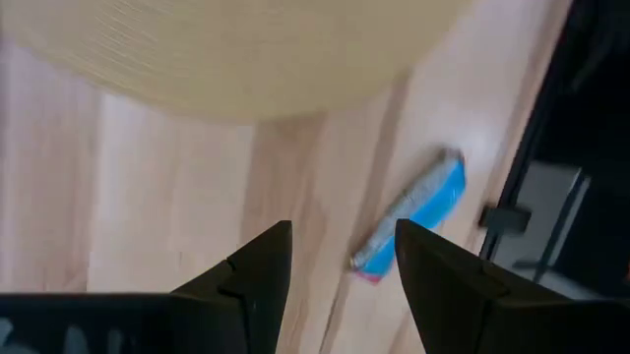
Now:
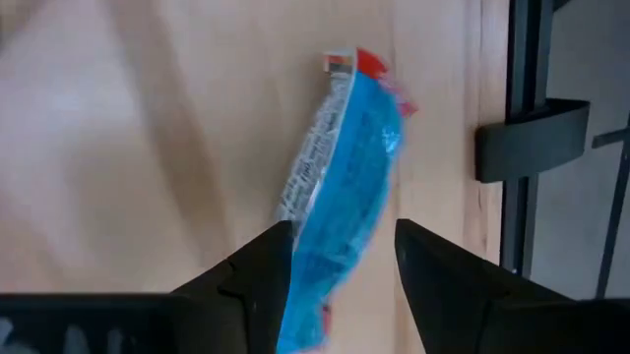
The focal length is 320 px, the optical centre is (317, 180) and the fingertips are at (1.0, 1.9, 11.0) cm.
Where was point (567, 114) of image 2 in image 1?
[520, 214]
